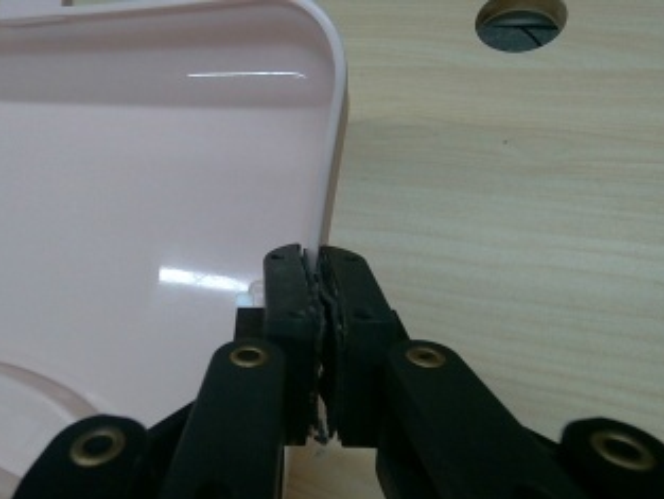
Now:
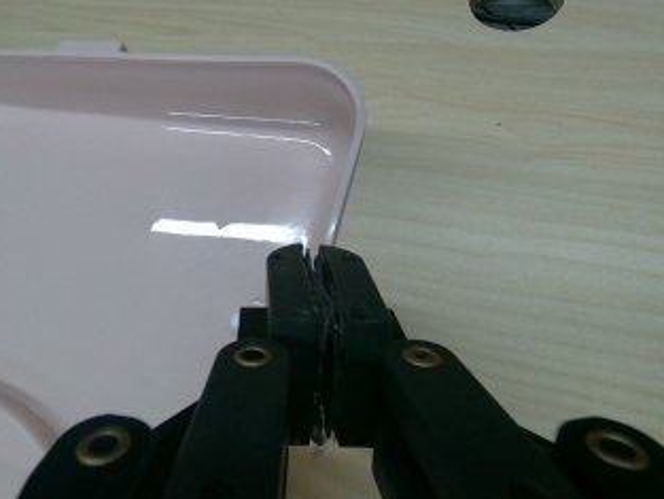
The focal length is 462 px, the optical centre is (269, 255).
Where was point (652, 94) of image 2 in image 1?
[652, 109]
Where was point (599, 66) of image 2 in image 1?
[600, 84]
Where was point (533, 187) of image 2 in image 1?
[539, 201]
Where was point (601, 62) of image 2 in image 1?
[602, 80]
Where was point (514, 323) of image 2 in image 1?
[523, 330]
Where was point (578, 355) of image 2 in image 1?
[584, 359]
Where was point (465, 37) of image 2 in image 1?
[471, 59]
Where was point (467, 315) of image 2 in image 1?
[478, 323]
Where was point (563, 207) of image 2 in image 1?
[567, 219]
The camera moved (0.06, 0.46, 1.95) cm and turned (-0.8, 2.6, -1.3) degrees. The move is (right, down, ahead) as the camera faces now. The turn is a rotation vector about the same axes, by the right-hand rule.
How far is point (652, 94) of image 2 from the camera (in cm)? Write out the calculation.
Same point in image 1: (652, 109)
Lens distortion: small
Corrected for the turn = (652, 109) rotated by (0.8, -2.6, 1.3) degrees = (623, 115)
Parallax in x = 623 - 652 = -29 px
Pixels from centre = 623 - 269 = 354 px
Depth = (focal length · move right - pixels from centre · move ahead) / parallax = (462 · 0.06 - 354 · 1.95) / (-29) = (27.72 - 690.3) / (-29) = -662.58 / (-29) = 22.8 cm
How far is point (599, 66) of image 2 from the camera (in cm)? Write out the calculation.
Same point in image 1: (600, 84)
Lens distortion: small
Corrected for the turn = (600, 84) rotated by (0.8, -2.6, 1.3) degrees = (575, 89)
Parallax in x = 575 - 599 = -24 px
Pixels from centre = 575 - 269 = 306 px
Depth = (focal length · move right - pixels from centre · move ahead) / parallax = (462 · 0.06 - 306 · 1.95) / (-24) = (27.72 - 596.7) / (-24) = -568.98 / (-24) = 23.7 cm
